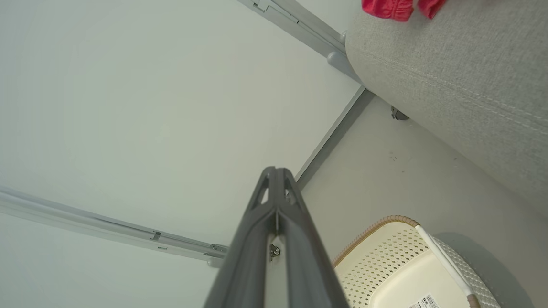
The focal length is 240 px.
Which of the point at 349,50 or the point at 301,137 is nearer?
the point at 349,50

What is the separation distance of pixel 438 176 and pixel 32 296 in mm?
1246

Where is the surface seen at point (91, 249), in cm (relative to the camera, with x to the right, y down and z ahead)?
(-65.1, 34.4, 80.0)

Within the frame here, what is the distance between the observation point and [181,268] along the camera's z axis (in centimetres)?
92.0

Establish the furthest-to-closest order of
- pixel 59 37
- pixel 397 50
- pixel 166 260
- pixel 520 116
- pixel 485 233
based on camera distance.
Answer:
1. pixel 166 260
2. pixel 59 37
3. pixel 485 233
4. pixel 397 50
5. pixel 520 116

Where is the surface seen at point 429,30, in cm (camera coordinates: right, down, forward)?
(17.0, -13.5, 25.5)

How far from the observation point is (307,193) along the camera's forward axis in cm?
97.7

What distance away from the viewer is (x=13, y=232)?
0.73m

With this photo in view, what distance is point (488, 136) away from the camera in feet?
0.68

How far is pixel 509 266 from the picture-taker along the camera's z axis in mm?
375

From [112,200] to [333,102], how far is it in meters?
0.94

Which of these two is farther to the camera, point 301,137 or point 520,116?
point 301,137

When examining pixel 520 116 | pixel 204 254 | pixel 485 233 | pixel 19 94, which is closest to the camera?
pixel 520 116

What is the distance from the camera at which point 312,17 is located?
26.92 inches

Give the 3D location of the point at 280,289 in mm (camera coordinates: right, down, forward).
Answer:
(24, 513, 881)

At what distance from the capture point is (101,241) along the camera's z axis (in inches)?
32.89

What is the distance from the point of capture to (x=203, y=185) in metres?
0.94

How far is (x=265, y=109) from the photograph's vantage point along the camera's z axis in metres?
0.81

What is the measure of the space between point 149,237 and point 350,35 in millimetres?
1060

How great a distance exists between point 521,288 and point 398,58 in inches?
15.91

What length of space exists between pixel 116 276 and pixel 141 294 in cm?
10.7

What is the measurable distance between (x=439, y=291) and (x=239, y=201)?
0.73 m

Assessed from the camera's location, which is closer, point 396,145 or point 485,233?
point 485,233
